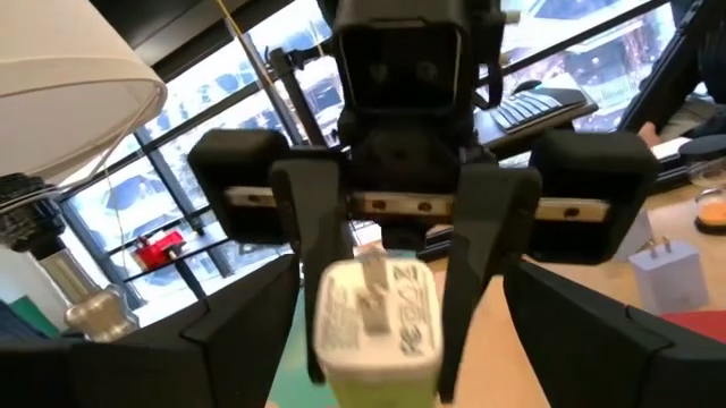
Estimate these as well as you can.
- Between pixel (547,319) and pixel (438,135), which is nearer the lens? Tell me briefly.
- Pixel (547,319), I think.
- Pixel (613,69) — depth? Tell me briefly.
- Around 285.3 centimeters.
- Is pixel (516,96) out past 85 centimeters from the camera? Answer yes or no.
- yes
- How far away does pixel (238,357) sit from the point where this was shot? Tell me briefly.
- 7.0 centimeters from the camera.
